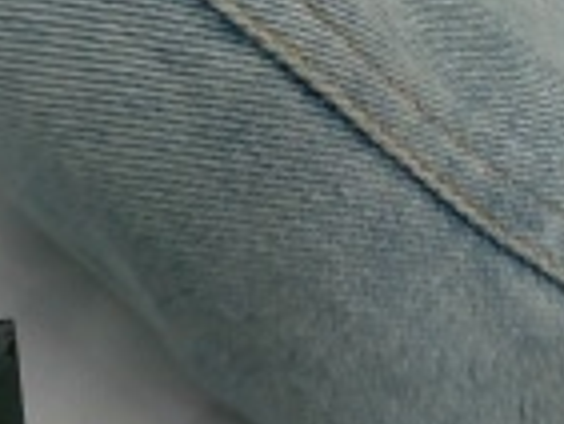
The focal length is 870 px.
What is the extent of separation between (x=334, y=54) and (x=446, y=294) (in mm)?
34

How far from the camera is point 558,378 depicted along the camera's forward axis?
4.34 inches

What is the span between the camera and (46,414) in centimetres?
12.7

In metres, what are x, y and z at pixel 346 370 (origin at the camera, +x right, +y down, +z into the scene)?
(0.008, 0.021, 0.111)

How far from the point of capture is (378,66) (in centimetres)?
11.4

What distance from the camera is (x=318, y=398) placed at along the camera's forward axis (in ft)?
0.370

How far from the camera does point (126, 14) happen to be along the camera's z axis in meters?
0.109

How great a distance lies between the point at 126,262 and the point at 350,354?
32 mm

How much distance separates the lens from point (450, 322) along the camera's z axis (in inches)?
4.35

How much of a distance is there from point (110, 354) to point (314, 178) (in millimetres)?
47

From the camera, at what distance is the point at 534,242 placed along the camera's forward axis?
0.113m

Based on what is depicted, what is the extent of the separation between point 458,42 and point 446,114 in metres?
0.013

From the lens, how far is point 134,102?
0.110m

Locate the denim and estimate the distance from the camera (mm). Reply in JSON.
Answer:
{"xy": [510, 230], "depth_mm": 112}

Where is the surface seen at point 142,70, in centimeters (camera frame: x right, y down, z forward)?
(-1.7, -1.7, 11.0)
